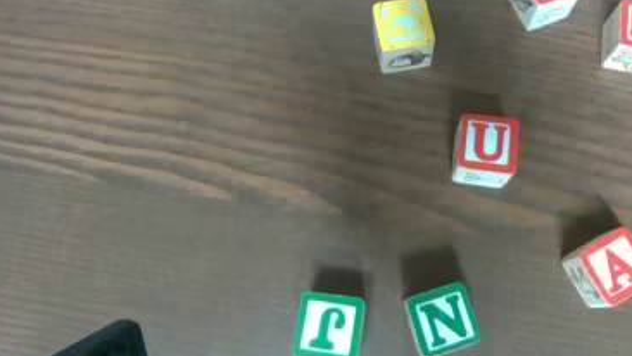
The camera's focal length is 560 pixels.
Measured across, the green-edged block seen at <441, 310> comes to 3 centimeters.
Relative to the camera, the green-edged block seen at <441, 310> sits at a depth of 27 centimeters.
